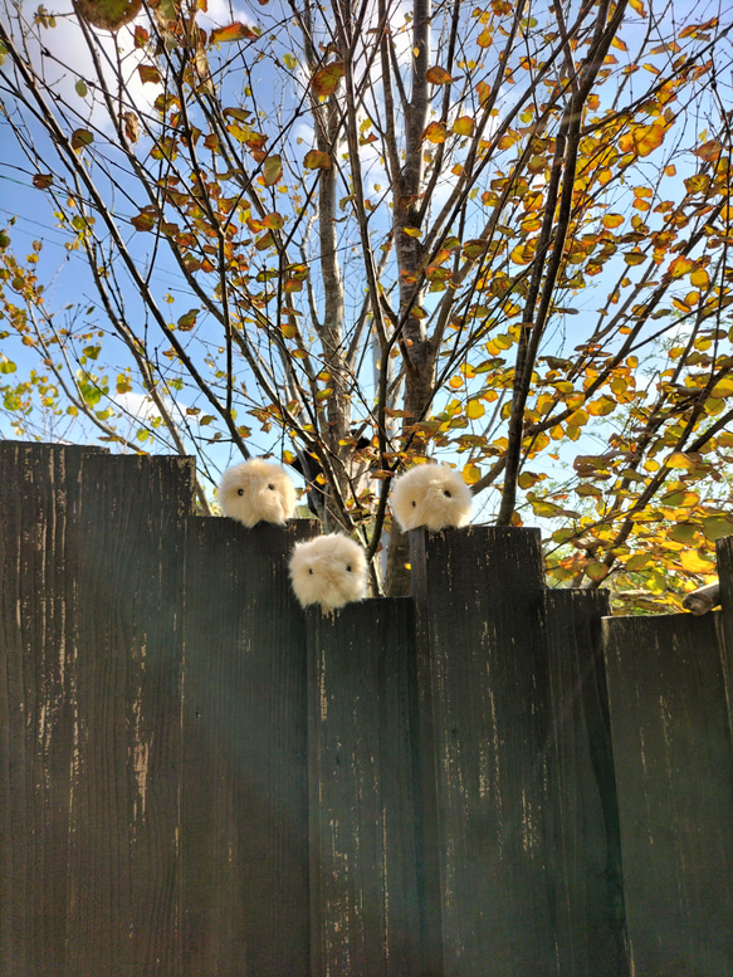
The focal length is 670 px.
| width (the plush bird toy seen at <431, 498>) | 8.1 centimeters |
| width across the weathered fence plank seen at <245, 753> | 11.8 centimeters |
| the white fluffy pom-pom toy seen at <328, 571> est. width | 7.5 centimeters |
